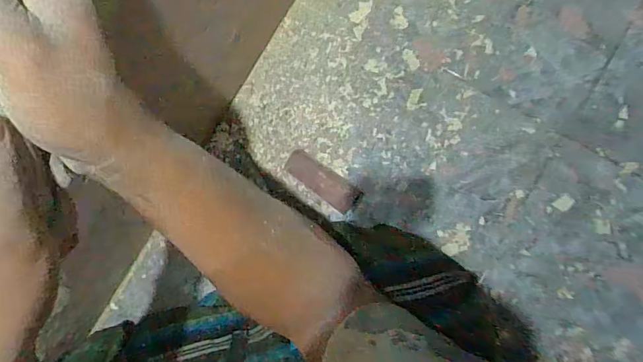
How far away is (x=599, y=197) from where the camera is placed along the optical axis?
0.558m

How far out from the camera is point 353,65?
1.920 feet

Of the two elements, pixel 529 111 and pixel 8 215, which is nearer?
pixel 8 215

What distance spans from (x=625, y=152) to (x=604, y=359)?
0.272 metres

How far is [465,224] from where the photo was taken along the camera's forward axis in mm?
553

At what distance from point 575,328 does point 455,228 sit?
0.616ft

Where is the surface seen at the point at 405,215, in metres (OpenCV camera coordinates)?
(0.109, 0.045, 0.558)

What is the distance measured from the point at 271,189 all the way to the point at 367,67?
0.696ft

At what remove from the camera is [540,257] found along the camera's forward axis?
54.7cm

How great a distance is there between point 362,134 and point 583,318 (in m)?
0.360

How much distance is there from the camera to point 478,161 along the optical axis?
565 mm

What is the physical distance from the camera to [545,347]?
541 mm

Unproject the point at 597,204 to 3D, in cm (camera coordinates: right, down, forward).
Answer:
(36.2, 3.1, 56.2)

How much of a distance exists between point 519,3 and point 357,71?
23.0 cm

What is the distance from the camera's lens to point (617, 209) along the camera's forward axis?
21.40 inches

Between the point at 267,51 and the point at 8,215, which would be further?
the point at 267,51

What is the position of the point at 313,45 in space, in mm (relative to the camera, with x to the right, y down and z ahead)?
(-11, -187, 594)

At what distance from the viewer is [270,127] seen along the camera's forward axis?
587mm

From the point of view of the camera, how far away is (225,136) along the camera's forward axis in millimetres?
592

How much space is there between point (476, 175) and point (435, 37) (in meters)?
0.193
